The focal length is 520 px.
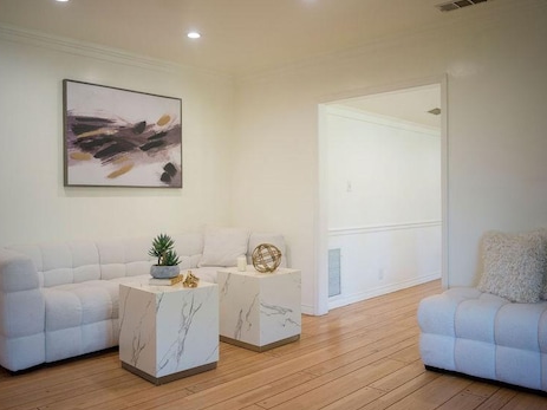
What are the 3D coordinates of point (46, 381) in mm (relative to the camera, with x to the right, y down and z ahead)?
(-1532, 1188, 3470)

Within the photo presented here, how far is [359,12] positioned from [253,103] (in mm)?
2130

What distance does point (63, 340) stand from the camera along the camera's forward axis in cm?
374

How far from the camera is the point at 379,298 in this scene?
621cm

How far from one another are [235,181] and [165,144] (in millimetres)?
1026

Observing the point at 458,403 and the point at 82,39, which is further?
the point at 82,39

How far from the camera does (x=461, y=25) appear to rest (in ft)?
13.8

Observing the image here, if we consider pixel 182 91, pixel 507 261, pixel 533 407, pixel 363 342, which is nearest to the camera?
pixel 533 407

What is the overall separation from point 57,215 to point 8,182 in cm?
50

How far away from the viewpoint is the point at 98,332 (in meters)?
3.93

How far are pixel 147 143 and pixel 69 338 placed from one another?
2.15 meters

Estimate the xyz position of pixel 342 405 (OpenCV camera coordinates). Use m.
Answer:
(0.40, 1.18, 3.06)

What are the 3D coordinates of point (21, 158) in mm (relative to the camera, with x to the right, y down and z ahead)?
(-2148, -394, 4356)

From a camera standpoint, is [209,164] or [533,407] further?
[209,164]

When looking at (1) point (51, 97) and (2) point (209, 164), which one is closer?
(1) point (51, 97)

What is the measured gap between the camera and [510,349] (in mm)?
3250

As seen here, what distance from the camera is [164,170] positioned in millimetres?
5369

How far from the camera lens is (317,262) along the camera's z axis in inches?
209

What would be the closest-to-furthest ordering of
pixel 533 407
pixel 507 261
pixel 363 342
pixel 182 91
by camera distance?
pixel 533 407, pixel 507 261, pixel 363 342, pixel 182 91

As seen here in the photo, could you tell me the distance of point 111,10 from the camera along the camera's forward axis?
3.90 m

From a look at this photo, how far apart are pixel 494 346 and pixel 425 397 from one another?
1.86 ft

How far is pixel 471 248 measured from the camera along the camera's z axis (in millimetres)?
4151

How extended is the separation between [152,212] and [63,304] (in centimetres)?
171
